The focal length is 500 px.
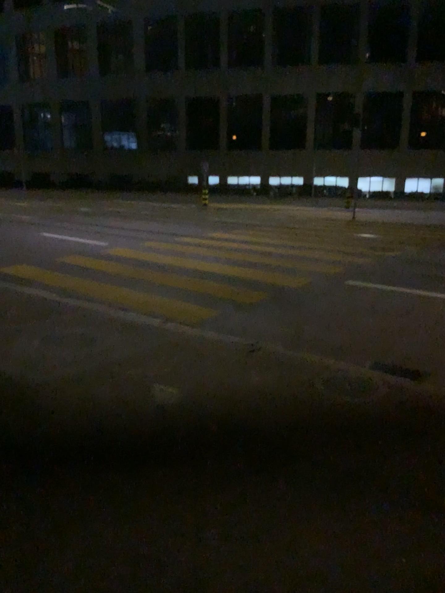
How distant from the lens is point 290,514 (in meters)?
2.21

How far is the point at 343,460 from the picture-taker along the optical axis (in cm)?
262

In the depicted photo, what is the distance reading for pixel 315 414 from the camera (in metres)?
3.16

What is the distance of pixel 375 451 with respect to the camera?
2.71 meters

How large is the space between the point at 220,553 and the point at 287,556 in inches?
10.5

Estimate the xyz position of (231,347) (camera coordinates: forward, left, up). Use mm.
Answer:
(4434, -91, -512)

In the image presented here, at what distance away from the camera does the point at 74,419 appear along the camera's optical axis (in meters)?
3.12

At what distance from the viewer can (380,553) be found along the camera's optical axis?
6.50ft

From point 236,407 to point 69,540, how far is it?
4.74ft

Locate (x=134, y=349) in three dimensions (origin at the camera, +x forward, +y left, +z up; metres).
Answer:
(4.37, 0.76, -0.52)

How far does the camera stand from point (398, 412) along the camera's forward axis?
3.17 m

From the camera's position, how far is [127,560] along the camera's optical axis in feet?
6.41

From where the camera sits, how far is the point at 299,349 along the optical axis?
14.5 feet

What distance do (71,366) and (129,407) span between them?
948mm

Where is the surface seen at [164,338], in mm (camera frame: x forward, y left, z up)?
(4664, 533, -452)
